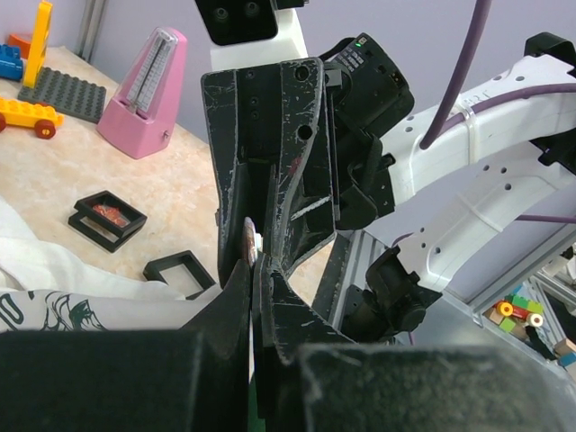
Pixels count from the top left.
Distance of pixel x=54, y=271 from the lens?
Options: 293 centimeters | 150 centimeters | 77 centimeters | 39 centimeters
39 centimeters
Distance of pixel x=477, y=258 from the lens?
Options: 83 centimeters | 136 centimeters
83 centimeters
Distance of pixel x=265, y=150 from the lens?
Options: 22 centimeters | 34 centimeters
22 centimeters
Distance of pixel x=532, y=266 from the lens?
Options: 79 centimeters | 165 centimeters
79 centimeters
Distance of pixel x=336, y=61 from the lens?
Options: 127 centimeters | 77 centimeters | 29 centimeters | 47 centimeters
29 centimeters
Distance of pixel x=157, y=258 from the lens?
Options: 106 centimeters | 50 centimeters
50 centimeters
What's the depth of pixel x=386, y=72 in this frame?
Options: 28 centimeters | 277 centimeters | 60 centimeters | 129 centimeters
28 centimeters
